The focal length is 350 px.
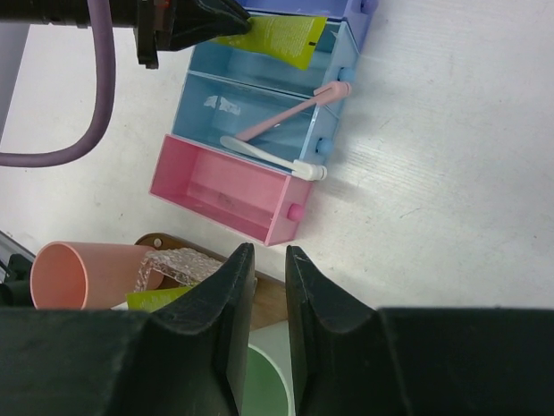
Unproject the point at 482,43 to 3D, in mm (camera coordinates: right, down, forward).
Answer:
(203, -162, 345)

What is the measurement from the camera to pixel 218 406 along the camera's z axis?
0.07m

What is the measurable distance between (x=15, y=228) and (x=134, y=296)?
0.50 metres

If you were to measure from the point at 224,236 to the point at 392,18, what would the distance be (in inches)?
12.59

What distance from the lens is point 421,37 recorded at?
36.7 cm

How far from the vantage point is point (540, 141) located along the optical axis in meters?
0.33

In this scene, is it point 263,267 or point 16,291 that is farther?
point 16,291

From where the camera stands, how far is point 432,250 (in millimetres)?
358

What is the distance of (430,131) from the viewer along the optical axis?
36.2cm

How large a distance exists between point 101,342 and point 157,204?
0.49 metres

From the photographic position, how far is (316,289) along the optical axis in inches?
3.69

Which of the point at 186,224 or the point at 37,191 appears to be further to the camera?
the point at 37,191

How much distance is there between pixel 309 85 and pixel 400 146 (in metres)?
0.13

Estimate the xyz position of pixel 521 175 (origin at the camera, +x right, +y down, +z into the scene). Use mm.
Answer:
(231, -30, 330)

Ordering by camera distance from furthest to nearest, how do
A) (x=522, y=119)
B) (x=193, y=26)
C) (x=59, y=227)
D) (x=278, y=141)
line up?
(x=59, y=227)
(x=278, y=141)
(x=522, y=119)
(x=193, y=26)

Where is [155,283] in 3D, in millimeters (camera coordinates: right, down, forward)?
(-141, 87, 407)

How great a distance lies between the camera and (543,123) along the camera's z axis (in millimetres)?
324

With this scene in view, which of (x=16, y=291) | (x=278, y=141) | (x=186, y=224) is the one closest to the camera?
(x=278, y=141)

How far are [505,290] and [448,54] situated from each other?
0.788 feet

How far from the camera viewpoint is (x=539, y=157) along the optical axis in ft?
1.06

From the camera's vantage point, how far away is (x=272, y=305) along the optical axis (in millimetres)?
399

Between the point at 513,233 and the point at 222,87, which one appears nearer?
the point at 513,233

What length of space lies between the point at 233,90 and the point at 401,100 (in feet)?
0.65
